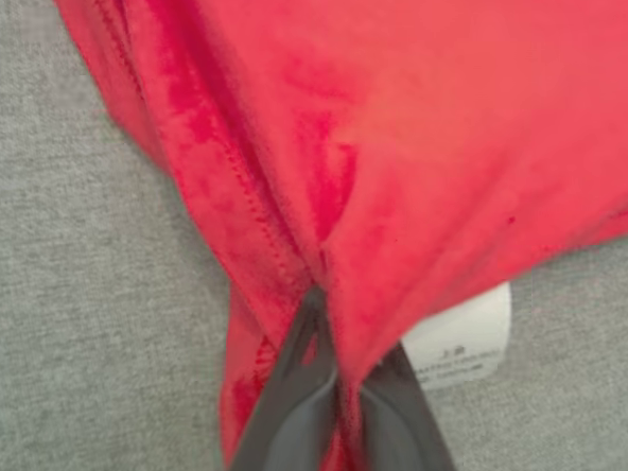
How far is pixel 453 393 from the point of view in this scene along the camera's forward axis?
0.422 ft

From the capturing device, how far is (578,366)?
14.1 centimetres

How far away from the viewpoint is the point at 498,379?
133 mm

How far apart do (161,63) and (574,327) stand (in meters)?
0.13

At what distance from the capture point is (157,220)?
0.396 ft

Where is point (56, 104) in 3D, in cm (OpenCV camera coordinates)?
(-5.9, -3.0, 12.3)

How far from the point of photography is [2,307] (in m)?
0.11

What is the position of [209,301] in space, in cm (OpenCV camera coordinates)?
(-2.4, 1.5, 11.8)

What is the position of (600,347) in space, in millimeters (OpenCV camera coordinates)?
(83, 32, 145)

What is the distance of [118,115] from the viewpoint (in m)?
0.13

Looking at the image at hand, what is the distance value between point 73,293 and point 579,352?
132mm

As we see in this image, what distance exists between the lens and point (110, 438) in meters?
0.10

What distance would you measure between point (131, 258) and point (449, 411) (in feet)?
0.28

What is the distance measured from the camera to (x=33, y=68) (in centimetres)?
12.4

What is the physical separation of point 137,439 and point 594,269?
0.434ft

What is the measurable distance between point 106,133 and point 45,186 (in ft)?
0.06

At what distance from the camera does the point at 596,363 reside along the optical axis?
0.14 metres

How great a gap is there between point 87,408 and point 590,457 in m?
0.13
